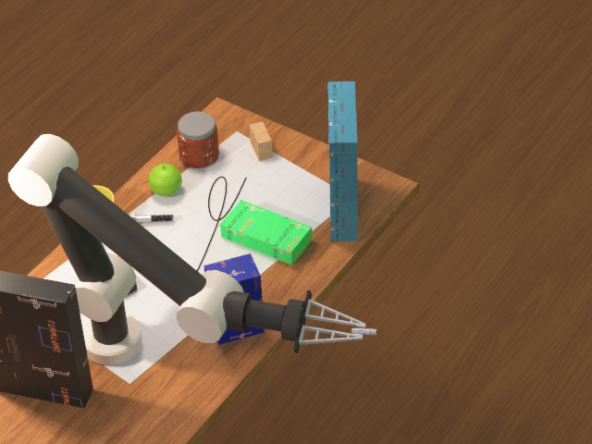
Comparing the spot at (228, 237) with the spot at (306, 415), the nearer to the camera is the spot at (228, 237).
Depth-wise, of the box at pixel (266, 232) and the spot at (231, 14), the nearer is the box at pixel (266, 232).
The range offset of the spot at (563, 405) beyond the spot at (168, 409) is 1.04 metres.
